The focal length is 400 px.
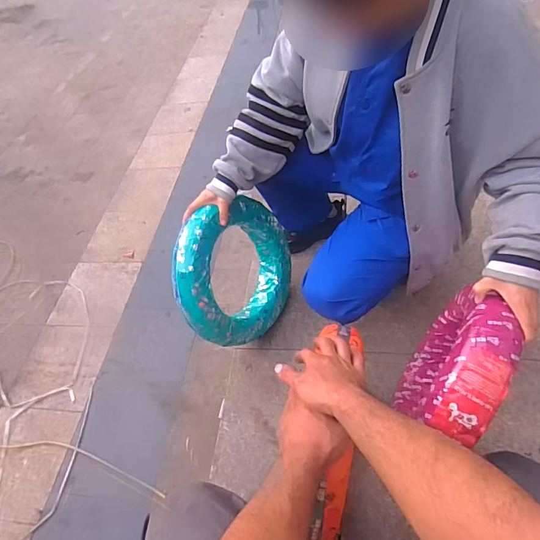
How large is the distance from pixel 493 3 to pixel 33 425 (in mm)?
1510

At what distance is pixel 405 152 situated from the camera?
72.1 cm

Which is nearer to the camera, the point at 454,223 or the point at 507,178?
the point at 507,178

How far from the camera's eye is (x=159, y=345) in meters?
1.356

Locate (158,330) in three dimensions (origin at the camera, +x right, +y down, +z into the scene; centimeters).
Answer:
(-38.5, 20.8, 138.5)

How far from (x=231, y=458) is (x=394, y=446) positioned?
2.147 feet

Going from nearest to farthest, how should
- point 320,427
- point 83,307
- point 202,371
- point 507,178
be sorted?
1. point 320,427
2. point 507,178
3. point 202,371
4. point 83,307

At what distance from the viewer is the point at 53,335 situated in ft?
4.766

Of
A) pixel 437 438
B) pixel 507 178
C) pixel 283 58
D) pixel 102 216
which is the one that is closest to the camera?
pixel 437 438

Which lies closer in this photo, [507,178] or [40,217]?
[507,178]

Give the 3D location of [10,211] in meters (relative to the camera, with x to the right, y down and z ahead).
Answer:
(-1.295, -0.291, 1.999)

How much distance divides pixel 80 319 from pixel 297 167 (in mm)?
965

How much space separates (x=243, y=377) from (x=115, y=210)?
3.750ft

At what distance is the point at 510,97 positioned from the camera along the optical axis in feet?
1.999

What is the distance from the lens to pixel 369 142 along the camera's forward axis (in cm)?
77.6

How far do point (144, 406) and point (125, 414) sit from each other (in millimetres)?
59

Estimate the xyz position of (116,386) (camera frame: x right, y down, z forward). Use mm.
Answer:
(-491, 372, 1283)

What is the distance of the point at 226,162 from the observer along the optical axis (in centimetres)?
92.0

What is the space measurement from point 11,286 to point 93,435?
820 mm

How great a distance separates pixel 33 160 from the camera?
2234mm

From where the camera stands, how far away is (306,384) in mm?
550

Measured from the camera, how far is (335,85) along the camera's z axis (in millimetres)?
747

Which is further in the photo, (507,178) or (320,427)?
(507,178)
